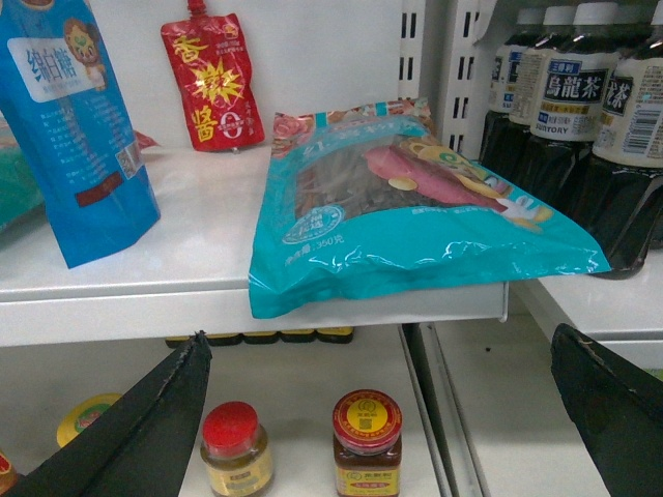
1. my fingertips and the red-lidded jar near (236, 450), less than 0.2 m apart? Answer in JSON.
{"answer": false}
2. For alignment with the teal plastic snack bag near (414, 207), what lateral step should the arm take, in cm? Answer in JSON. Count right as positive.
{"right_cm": 3.8}
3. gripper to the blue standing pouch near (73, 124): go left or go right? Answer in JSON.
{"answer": "left"}
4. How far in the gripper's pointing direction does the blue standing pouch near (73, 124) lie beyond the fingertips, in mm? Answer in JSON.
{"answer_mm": 194}
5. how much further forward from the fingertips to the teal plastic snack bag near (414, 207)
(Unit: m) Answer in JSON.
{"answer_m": 0.163}
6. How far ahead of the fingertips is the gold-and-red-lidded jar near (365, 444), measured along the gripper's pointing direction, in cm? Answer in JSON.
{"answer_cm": 17.2}
